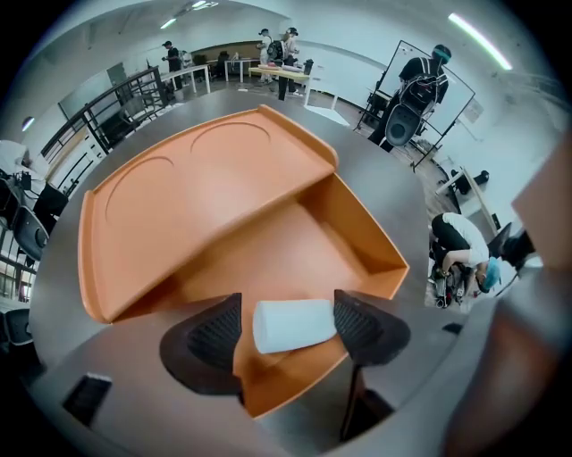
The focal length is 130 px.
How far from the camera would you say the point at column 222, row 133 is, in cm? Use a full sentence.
The estimated depth of the point at column 222, row 133 from the camera is 12.7 cm.

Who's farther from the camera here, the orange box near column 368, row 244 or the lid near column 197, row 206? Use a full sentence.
Measured from the camera, the farther of the orange box near column 368, row 244 and the lid near column 197, row 206 is the orange box.

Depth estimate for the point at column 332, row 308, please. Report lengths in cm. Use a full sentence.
The camera is separated from the point at column 332, row 308 by 9.1 cm.

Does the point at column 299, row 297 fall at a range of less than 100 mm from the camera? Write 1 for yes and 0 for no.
0

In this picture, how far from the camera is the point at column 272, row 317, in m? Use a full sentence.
From the viewpoint of this photo, the point at column 272, row 317 is 0.073 m away.

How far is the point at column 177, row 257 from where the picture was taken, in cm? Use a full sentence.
The point at column 177, row 257 sits 7.4 cm from the camera.

